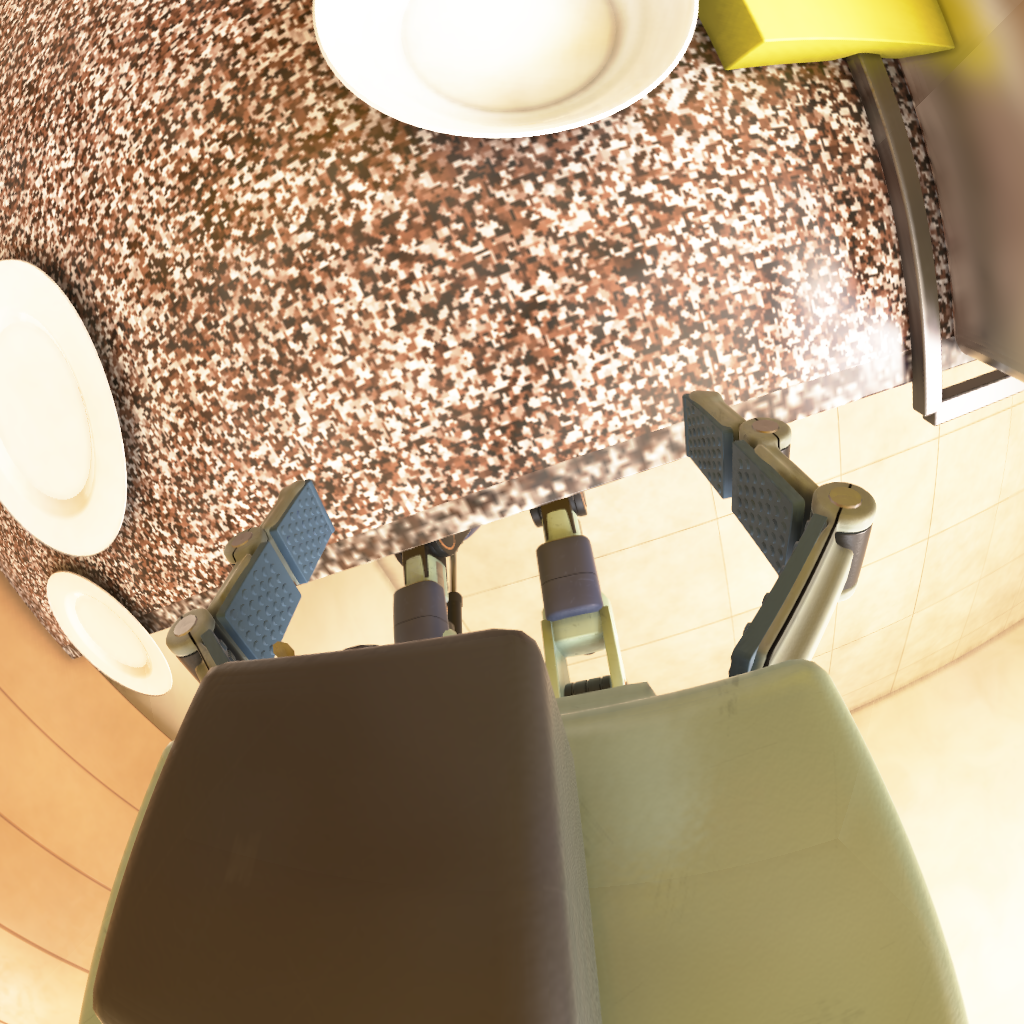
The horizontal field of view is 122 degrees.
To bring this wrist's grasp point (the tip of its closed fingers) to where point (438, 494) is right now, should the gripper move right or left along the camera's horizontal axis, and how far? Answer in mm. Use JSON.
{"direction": "left", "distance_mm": 38}

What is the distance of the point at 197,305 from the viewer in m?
0.220

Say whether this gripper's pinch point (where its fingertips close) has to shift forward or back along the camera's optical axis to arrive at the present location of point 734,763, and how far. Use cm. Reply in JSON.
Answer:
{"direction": "back", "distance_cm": 13.2}

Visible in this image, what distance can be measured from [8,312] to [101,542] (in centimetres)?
20.4

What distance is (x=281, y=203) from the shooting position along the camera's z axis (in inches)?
7.60

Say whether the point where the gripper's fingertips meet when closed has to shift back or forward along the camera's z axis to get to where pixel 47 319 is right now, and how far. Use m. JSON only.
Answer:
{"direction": "forward", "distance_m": 0.028}

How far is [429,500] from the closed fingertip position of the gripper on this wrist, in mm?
121

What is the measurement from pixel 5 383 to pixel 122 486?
6.79 inches

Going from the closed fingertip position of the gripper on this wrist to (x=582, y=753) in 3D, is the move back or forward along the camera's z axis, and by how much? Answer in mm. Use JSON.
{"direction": "back", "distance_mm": 127}

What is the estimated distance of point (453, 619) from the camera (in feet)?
2.821

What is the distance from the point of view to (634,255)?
8.16 inches

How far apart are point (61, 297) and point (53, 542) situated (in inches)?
9.30

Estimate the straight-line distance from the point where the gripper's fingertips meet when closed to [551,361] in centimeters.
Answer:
9.3

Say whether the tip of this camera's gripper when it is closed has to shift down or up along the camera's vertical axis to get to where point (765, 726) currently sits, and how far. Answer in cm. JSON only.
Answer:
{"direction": "down", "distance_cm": 3.9}

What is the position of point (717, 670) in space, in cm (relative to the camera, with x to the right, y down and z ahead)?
(82.8, 63.8, 175.3)

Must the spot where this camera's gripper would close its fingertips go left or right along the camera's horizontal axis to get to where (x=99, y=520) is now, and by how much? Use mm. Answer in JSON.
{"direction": "left", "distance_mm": 320}

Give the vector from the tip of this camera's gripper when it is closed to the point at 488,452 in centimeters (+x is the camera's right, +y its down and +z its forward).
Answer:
(-0.7, -1.6, 9.5)

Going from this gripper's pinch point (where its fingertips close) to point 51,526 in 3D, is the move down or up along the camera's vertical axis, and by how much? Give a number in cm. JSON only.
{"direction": "down", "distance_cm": 3.0}

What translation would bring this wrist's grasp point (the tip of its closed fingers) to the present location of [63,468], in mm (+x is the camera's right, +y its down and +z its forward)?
(-361, -18, 101)

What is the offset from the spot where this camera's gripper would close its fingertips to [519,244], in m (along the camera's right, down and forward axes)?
(0.009, -0.111, 0.036)
